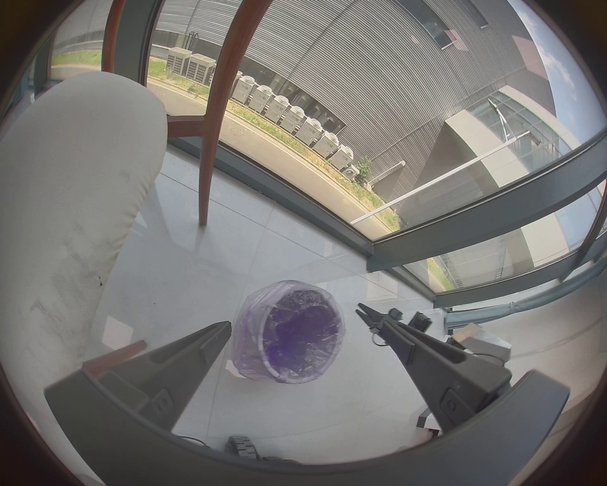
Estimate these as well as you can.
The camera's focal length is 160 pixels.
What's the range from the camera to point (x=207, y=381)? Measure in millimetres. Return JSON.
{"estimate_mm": 349}

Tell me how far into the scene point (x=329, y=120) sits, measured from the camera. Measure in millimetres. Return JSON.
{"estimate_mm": 420}

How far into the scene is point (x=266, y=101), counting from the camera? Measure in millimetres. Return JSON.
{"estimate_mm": 392}

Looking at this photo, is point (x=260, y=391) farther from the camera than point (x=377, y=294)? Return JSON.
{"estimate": false}

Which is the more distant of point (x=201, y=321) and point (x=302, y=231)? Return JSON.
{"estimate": "point (x=302, y=231)"}

